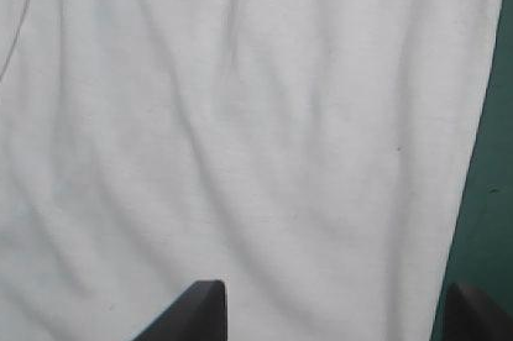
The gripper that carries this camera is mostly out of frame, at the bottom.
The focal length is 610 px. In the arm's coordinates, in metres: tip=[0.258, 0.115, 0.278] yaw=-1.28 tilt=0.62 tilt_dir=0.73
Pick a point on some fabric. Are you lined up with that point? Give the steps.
Fabric: at (189, 89)
Spot straight below the gripper: (440, 303)
Offset right in the image ≈ -0.147 m
Offset up in the image ≈ 0.121 m
Image right, in the arm's axes = (cos(yaw), sin(yaw)) = (cos(-1.28), sin(-1.28)) = (0.287, -0.958)
Image up, in the arm's axes = (-sin(yaw), cos(yaw)) = (0.958, 0.287)
Move = offset right × image right + offset up × image up = -0.147 × (0.287, -0.958) + 0.121 × (0.958, 0.287) = (0.074, 0.176) m
Target = tip + move = (0.258, 0.115) + (0.074, 0.176) = (0.332, 0.291) m
Length of the move = √(0.074² + 0.176²) = 0.191 m
Lined up (within 0.02 m)? 0.191 ≥ 0.02, so no
